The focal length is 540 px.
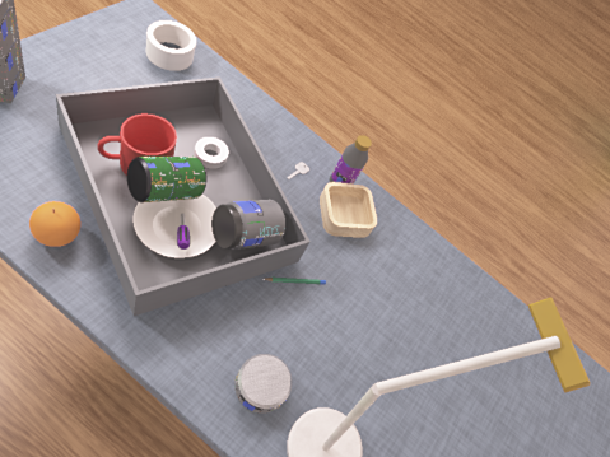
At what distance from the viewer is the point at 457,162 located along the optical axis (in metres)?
2.438

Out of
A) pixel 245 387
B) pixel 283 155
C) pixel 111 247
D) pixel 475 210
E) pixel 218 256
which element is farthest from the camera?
pixel 475 210

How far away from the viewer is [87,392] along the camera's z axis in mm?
1479

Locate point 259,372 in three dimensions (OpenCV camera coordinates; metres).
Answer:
(-0.070, 0.220, 0.827)

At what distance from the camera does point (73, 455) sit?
139.2 centimetres

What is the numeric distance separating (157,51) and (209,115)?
0.550 ft

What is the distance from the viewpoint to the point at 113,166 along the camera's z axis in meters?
0.987

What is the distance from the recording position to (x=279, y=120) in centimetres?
117.7

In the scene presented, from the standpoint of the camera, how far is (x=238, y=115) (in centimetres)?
104.5

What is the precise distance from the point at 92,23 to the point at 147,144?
1.115ft

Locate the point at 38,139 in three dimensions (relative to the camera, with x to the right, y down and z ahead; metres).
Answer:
(-0.465, -0.156, 0.975)

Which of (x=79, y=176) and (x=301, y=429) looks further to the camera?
(x=79, y=176)

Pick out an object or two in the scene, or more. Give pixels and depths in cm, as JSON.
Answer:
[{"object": "can", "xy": [166, 178], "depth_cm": 87.8}, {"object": "bottle", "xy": [352, 162], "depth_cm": 104.4}, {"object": "plate", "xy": [166, 224], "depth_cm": 95.0}]

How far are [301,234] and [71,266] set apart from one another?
37.0 centimetres

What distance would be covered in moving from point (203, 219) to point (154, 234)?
3.49 inches

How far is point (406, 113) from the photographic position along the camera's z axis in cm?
251.2

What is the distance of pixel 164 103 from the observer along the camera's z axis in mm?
1072
